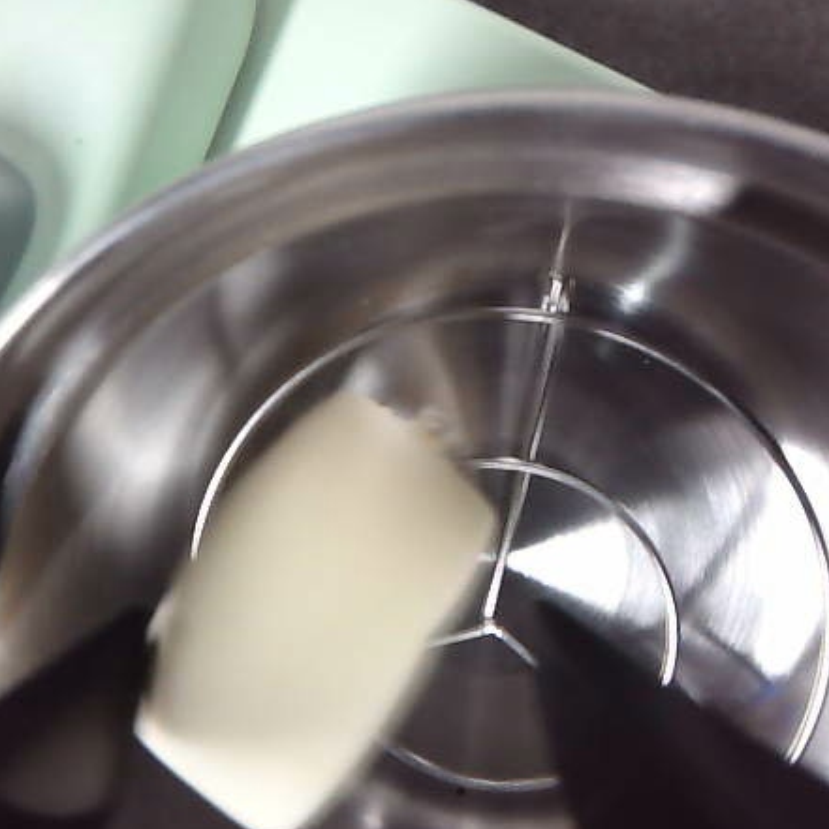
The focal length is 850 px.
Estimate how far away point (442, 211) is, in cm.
11.2
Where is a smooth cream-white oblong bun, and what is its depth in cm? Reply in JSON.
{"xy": [337, 553], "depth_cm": 10.7}
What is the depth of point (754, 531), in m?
0.15
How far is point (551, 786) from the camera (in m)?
0.17
